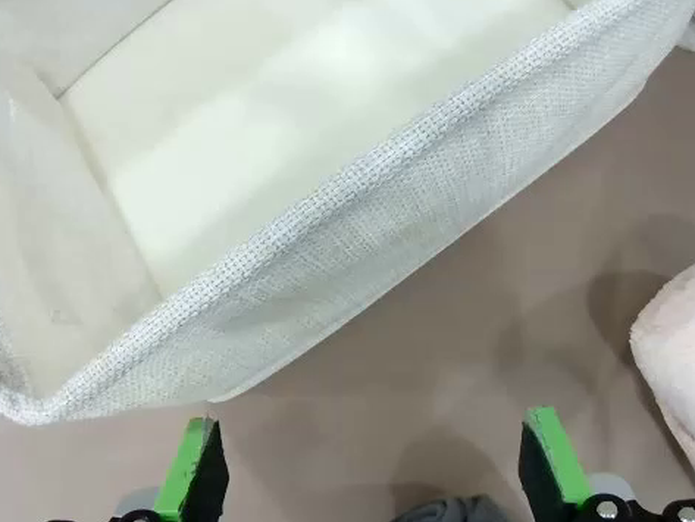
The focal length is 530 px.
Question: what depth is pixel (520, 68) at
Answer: ~109 mm

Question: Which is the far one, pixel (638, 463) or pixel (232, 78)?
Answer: Pixel (232, 78)

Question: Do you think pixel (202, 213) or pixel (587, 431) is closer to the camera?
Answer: Pixel (587, 431)

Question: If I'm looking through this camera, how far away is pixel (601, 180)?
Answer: ~233 mm

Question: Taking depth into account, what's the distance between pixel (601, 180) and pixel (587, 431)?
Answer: ~118 mm

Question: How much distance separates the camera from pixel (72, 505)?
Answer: ~251 mm

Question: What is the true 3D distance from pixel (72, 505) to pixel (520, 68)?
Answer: ~300 mm

